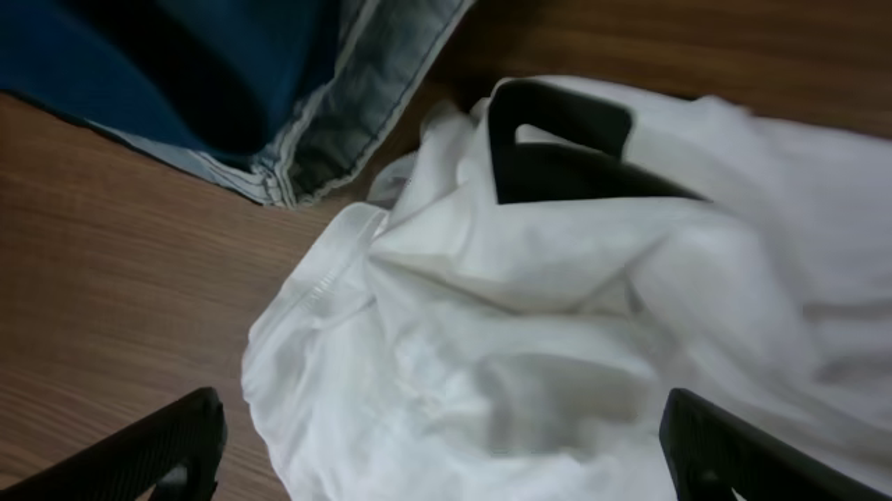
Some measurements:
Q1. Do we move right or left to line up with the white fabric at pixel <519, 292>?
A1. Pretty sure it's right.

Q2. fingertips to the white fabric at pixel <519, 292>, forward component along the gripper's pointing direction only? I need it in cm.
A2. Estimated 10.3 cm.

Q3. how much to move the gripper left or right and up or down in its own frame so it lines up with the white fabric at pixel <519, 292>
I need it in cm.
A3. Move 3.3 cm to the right and 3.3 cm down.

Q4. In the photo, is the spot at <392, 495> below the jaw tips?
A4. Yes.

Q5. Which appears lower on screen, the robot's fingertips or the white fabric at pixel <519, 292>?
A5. In the picture, the robot's fingertips appear lower than the white fabric at pixel <519, 292>.

